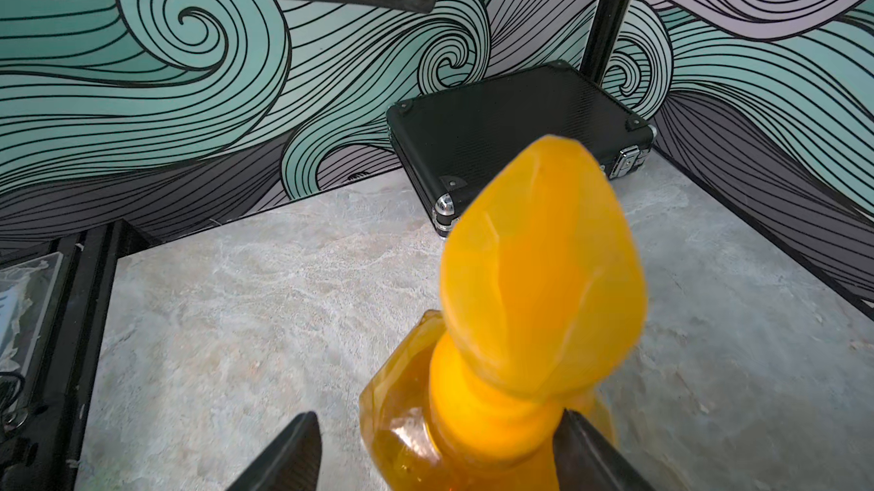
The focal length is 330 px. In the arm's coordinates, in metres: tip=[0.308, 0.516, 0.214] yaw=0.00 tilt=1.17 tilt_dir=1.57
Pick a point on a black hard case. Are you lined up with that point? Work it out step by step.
Black hard case: pixel (458, 131)
Going straight down, the gripper lands at: (432, 431)
Offset right in the image ≈ 0.033 m
Offset up in the image ≈ 0.351 m
Image right, in the arm's axes = (cos(yaw), sin(yaw)) = (cos(0.00), sin(0.00)) = (1.000, 0.000)
Image up, in the arm's axes = (-sin(yaw), cos(yaw)) = (0.000, 1.000)
Move = offset right × image right + offset up × image up = 0.033 × (1.000, 0.000) + 0.351 × (0.000, 1.000) = (0.033, 0.351) m
Target = tip + move = (0.308, 0.516) + (0.033, 0.351) = (0.341, 0.867) m
Length of the move = √(0.033² + 0.351²) = 0.353 m
Lined up (within 0.02 m)? 0.353 ≥ 0.02, so no
